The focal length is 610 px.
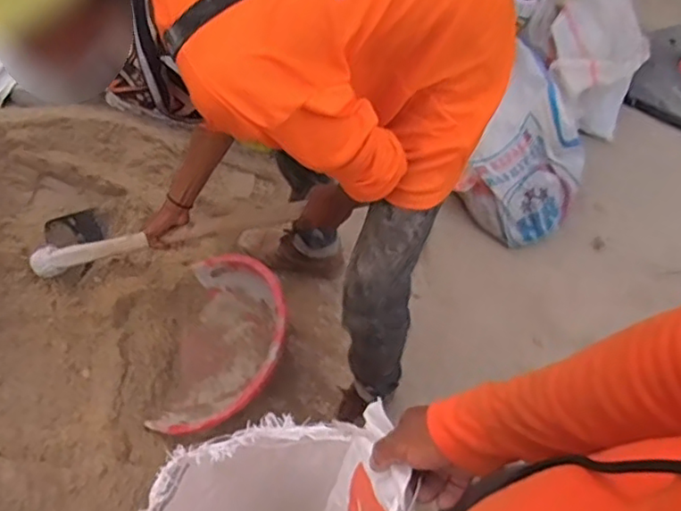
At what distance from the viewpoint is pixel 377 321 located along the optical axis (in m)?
1.043

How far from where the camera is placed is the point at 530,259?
1.661 m

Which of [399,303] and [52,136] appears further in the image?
[52,136]

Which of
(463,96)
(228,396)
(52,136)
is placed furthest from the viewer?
(52,136)

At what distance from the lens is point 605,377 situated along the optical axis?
469 mm

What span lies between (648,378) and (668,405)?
2.1 centimetres

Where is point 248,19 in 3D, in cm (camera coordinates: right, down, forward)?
(-9.9, -25.4, 65.4)

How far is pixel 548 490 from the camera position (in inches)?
14.40

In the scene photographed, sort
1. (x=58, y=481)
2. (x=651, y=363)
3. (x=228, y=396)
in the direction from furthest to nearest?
(x=228, y=396), (x=58, y=481), (x=651, y=363)

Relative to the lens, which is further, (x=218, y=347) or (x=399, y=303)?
(x=218, y=347)

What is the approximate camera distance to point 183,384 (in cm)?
146.7

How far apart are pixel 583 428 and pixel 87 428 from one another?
1.117m

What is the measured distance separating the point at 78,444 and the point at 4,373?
0.779 feet

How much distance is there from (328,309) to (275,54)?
3.158 ft

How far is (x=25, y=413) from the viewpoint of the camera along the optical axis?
49.78 inches

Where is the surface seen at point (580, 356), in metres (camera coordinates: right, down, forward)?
(0.184, 0.078, 0.487)

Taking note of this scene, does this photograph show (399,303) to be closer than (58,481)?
Yes

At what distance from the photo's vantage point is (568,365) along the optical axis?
1.617 feet

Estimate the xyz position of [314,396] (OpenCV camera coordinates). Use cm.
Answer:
(-6.2, 33.5, 146.0)

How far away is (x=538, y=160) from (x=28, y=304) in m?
1.322

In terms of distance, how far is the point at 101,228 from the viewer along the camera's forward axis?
1.537 m

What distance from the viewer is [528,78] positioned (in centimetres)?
171.4

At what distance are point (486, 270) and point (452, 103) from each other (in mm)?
846
